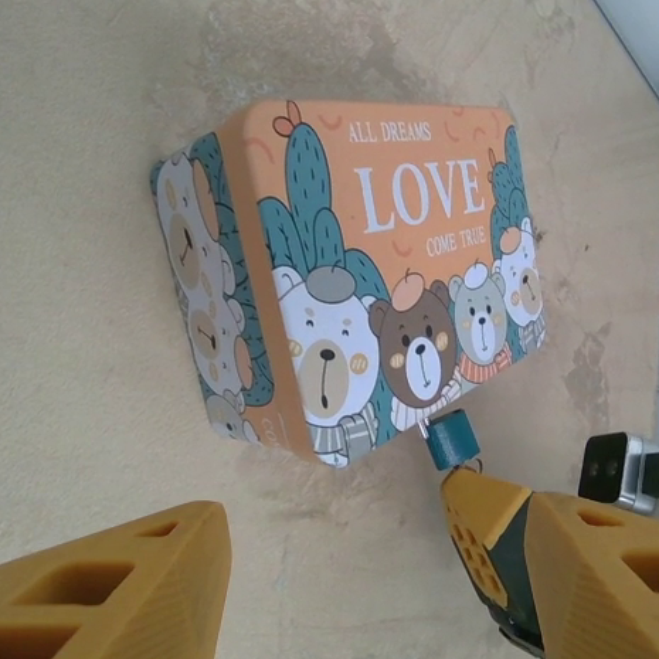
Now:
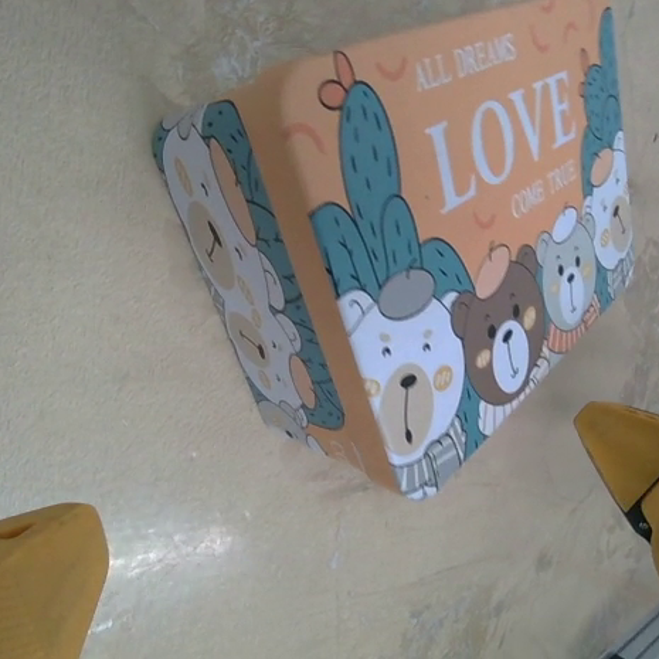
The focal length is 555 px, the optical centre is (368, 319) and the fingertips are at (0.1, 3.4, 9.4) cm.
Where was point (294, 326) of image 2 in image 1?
[241, 306]
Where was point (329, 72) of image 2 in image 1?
[282, 112]
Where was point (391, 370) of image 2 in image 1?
[313, 340]
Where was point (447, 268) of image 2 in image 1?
[367, 276]
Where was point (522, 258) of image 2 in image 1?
[435, 290]
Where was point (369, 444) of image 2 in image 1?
[291, 407]
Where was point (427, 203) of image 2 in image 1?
[352, 221]
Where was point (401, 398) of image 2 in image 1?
[320, 367]
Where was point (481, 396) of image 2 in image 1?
[394, 392]
